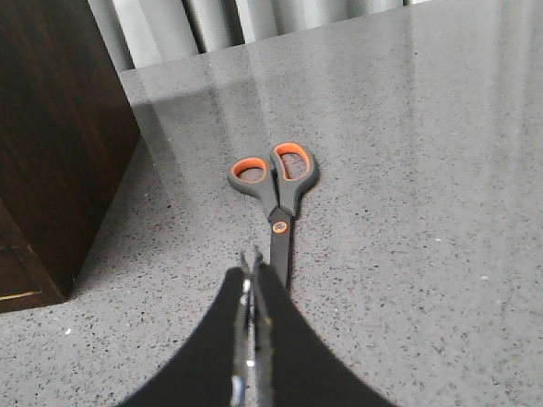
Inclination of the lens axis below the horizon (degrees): 37
